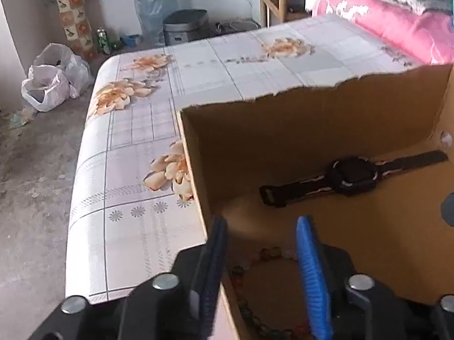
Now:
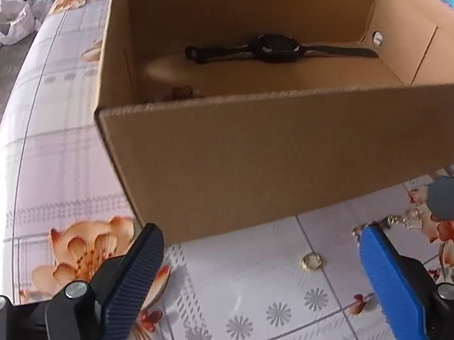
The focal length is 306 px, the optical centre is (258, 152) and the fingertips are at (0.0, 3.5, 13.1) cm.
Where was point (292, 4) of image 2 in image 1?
[365, 122]
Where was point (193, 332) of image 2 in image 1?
out of view
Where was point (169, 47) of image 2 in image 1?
[241, 182]
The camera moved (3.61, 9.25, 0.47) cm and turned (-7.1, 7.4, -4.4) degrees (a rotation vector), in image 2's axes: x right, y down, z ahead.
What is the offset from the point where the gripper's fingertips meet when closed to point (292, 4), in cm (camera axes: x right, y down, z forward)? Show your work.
Match in image 1: (365, 122)
Lens distortion: too large to triangulate
Estimated depth ≈ 30.4 cm
Right of the camera ≈ 3.7 cm
Down from the camera ≈ -16.1 cm
Offset = (right, down, depth) − fingertips = (3.7, -16.1, 30.4) − (0.0, 3.5, 13.1) = (3.7, -19.6, 17.3) cm
Between the fingers? no
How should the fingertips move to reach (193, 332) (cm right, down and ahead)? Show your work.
Match in image 1: out of view, so can't triangulate
Estimated depth ≈ 14.3 cm
Right of the camera ≈ -3.5 cm
Down from the camera ≈ 9.8 cm
Offset = (right, down, depth) − fingertips = (-3.5, 9.8, 14.3) − (0.0, 3.5, 13.1) = (-3.5, 6.3, 1.2) cm
Between the fingers? no
